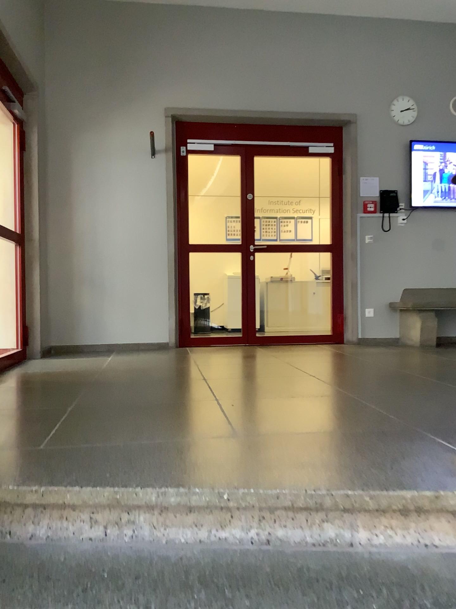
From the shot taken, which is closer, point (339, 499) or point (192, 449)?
point (339, 499)

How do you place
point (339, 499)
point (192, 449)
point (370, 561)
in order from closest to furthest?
point (370, 561) → point (339, 499) → point (192, 449)

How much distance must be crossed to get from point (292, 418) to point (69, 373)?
194cm

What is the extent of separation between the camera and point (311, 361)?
3.99m

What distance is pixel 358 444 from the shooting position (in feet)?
5.81

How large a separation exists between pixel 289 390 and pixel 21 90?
3.56 metres

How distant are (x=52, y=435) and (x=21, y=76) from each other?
3.67 m

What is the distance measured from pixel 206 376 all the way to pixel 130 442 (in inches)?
56.9

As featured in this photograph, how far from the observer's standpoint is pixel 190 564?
1330 millimetres

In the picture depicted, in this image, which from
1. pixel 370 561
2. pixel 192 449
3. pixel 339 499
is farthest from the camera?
pixel 192 449

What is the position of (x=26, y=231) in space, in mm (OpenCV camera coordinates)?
(-1823, -608, 4602)

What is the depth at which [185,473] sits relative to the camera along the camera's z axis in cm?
154

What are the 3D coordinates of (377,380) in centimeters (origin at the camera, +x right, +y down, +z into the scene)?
(91, 50, 306)

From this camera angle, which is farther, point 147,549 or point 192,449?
point 192,449

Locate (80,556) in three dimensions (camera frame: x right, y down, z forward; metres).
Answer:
(-0.39, 0.69, 1.36)

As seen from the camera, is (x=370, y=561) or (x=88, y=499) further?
(x=88, y=499)

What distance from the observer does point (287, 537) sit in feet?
4.67

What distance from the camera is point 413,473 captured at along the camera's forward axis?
1496 mm

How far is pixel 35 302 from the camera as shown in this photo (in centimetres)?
476

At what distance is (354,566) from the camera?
1313mm

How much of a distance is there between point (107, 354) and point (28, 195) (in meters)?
1.66

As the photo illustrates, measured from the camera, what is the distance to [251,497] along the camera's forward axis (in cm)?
144

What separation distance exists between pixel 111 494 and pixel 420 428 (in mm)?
1191
